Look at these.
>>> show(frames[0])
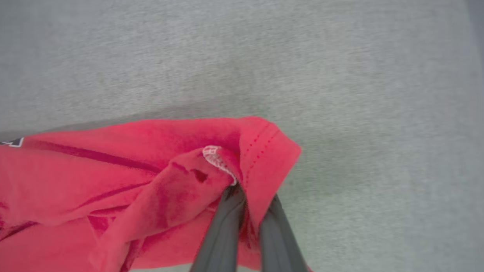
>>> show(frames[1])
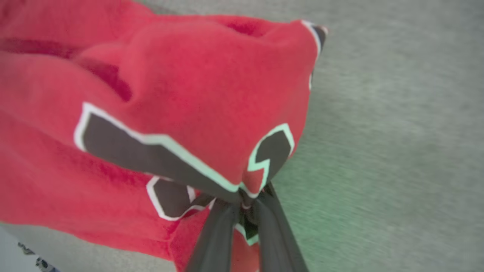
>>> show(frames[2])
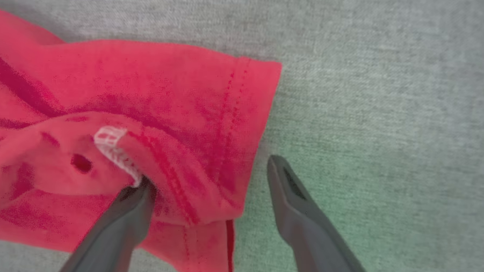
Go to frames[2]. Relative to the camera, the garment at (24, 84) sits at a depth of 4 in.
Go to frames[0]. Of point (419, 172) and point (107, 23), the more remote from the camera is point (107, 23).
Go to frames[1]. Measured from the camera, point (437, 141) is 4 in away.
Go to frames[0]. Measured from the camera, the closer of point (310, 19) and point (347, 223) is point (347, 223).
